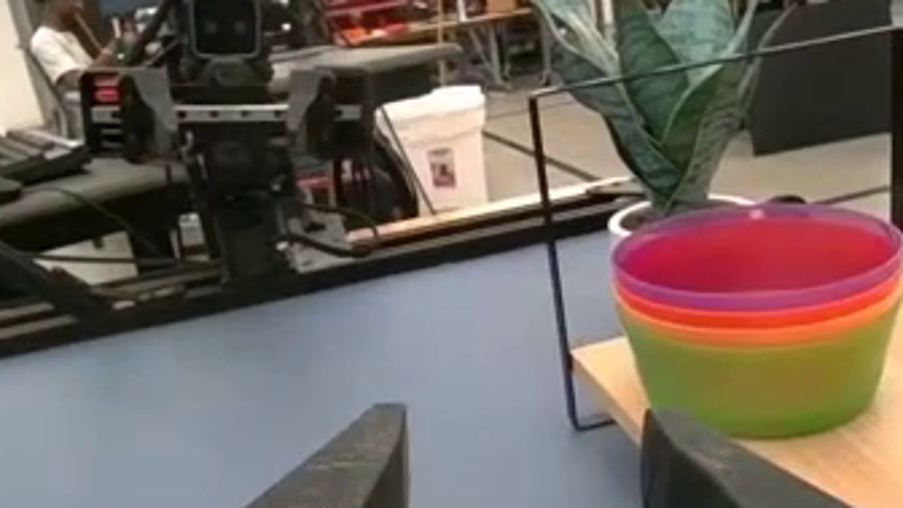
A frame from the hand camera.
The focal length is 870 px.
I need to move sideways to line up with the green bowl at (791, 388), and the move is thirteen centimetres right.
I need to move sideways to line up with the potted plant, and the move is thirteen centimetres right.
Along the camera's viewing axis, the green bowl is thirty-four centimetres out.
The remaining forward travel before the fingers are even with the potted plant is forty-two centimetres.
